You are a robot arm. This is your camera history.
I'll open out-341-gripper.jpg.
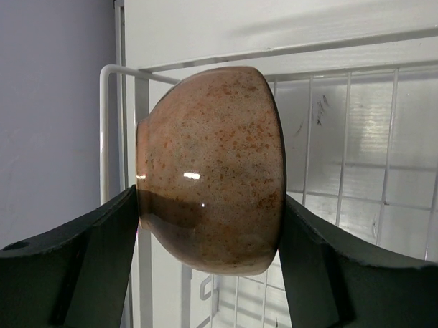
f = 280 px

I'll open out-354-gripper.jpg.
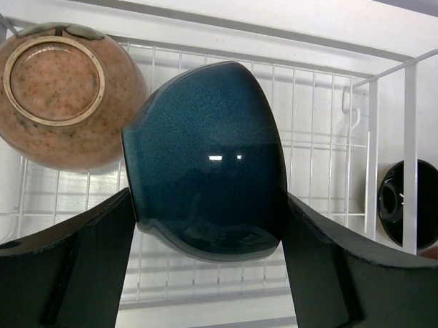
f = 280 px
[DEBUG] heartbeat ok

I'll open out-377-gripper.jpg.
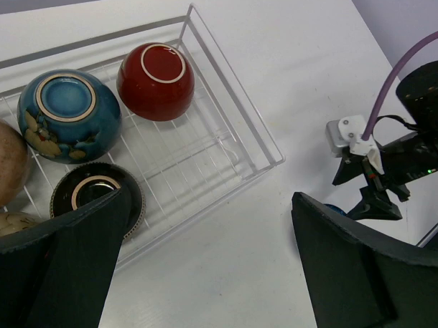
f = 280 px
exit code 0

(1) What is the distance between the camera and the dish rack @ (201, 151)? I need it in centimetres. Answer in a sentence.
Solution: From the lens, the dish rack @ (201, 151) is about 48.2 cm away.
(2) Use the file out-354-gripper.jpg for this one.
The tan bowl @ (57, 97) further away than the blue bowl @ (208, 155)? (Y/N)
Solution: Y
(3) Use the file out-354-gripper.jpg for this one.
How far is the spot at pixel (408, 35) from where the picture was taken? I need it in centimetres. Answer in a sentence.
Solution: The image puts the spot at pixel (408, 35) at a depth of 42.9 cm.
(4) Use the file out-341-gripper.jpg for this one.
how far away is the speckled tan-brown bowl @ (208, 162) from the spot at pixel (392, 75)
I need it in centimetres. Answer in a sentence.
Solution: In the real scene, the spot at pixel (392, 75) and the speckled tan-brown bowl @ (208, 162) are separated by 17.6 cm, point to point.
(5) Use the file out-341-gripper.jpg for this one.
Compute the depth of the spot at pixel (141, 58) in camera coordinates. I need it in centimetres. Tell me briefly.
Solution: The spot at pixel (141, 58) sits 34.9 cm from the camera.
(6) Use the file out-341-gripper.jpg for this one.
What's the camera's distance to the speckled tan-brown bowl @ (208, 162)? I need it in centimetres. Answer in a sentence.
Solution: Relative to the camera, the speckled tan-brown bowl @ (208, 162) sits at a depth of 11.8 cm.
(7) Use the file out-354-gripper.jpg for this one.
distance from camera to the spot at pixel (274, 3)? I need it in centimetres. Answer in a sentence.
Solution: The spot at pixel (274, 3) has a depth from the camera of 37.4 cm.
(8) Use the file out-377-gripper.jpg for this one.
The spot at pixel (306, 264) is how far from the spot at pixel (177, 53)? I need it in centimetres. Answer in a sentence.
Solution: The distance from the spot at pixel (177, 53) to the spot at pixel (306, 264) is 34.6 cm.
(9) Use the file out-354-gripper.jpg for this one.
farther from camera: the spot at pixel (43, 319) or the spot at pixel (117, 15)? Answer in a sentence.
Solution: In terms of distance to the camera, between the spot at pixel (43, 319) and the spot at pixel (117, 15) the larger belongs to the spot at pixel (117, 15).
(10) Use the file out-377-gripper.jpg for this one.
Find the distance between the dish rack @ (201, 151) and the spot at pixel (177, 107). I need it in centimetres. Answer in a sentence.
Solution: In the real scene, the dish rack @ (201, 151) and the spot at pixel (177, 107) are separated by 10.2 cm, point to point.
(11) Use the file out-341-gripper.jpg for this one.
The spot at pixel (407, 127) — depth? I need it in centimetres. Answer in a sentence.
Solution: The range from the camera to the spot at pixel (407, 127) is 20.7 cm.
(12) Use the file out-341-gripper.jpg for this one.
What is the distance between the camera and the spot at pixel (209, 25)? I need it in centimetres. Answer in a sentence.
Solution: The spot at pixel (209, 25) appears at a camera distance of 29.0 cm.
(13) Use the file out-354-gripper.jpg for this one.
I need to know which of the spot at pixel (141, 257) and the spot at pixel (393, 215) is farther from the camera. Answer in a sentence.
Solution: From the camera's viewpoint, the farther of the spot at pixel (141, 257) and the spot at pixel (393, 215) is the spot at pixel (393, 215).
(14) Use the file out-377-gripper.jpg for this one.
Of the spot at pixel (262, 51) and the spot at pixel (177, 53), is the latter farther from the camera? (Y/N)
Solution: N
